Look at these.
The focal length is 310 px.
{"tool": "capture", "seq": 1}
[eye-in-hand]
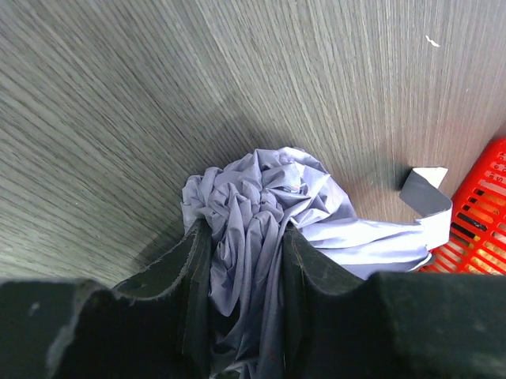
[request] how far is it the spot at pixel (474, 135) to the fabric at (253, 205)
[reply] about 14.7 inches
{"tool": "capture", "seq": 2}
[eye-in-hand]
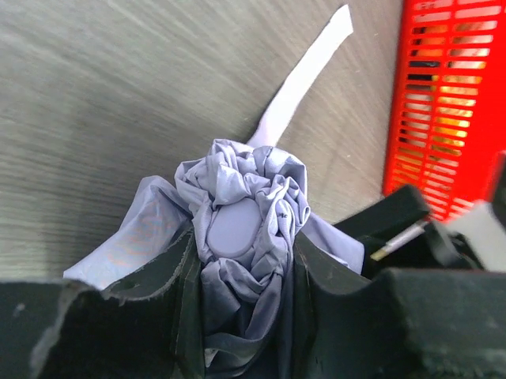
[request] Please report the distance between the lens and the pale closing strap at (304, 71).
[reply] about 11.2 inches
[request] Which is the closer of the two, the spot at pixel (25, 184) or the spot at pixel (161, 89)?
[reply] the spot at pixel (25, 184)
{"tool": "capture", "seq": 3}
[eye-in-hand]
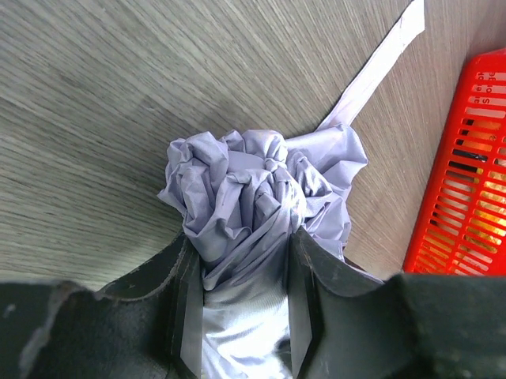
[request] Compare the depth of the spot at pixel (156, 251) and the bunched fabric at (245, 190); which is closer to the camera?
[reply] the bunched fabric at (245, 190)
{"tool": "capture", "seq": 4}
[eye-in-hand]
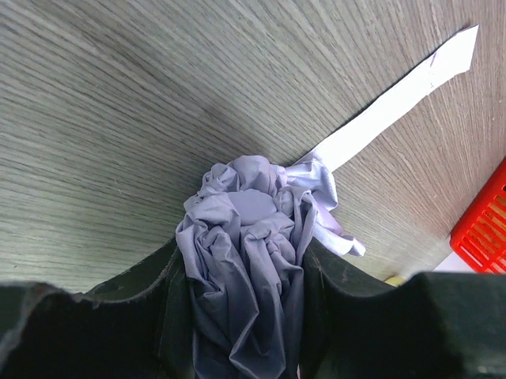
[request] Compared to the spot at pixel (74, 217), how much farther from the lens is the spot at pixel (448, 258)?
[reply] about 20.5 inches
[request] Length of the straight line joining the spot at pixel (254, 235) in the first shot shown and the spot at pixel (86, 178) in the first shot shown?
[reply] about 2.7 inches
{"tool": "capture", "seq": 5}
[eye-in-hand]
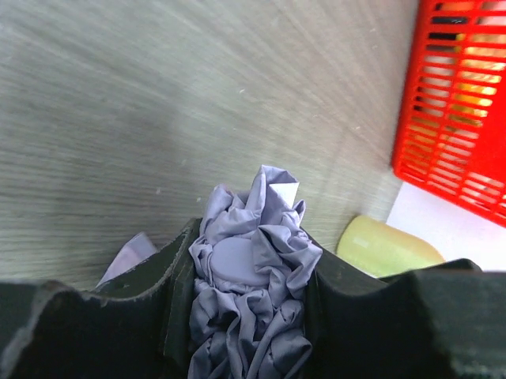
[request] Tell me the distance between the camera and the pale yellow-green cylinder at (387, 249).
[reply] about 17.4 inches
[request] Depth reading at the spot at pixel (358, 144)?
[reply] about 15.7 inches
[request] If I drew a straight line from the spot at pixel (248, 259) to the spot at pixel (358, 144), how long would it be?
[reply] about 13.3 inches
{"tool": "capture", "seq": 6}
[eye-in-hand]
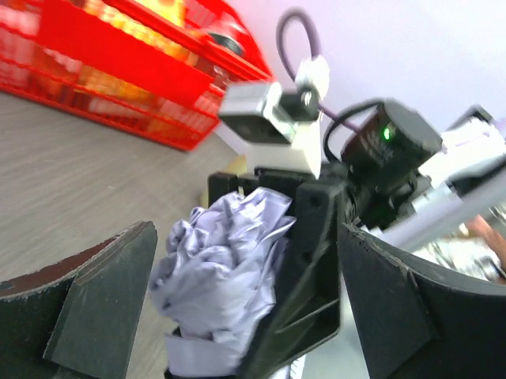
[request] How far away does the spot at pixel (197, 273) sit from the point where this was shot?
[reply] about 6.1 inches
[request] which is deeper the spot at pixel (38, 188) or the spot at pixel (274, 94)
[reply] the spot at pixel (38, 188)
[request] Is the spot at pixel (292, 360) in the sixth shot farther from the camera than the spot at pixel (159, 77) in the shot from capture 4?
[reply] yes
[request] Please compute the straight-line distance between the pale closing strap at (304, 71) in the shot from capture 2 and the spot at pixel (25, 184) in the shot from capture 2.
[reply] about 9.3 inches
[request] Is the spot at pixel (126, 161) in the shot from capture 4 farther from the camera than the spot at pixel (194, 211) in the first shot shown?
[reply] no
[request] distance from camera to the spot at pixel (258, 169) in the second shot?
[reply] about 5.1 inches
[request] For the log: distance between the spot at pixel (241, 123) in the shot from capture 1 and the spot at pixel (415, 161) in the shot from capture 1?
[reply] about 9.1 inches
